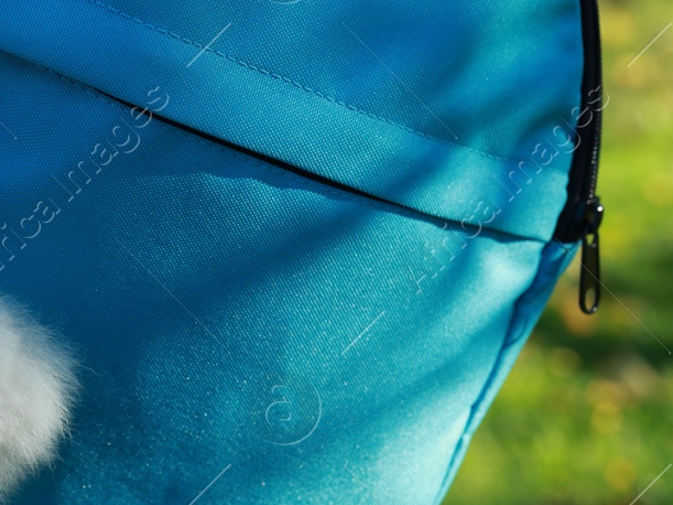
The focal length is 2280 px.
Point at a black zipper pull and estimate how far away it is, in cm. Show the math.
Position in the image: (592, 258)
Edges: (589, 313), (593, 196)
Span in pixels = sqrt((593 - 589)^2 + (313 - 196)^2) = 117 px
Actual span: about 4.3 cm
Depth = focal length * actual span / span in pixels = 2280 * 4.3 / 117 = 83.8 cm
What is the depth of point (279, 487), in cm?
73.7
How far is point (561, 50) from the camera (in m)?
0.756
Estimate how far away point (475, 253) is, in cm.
75.0
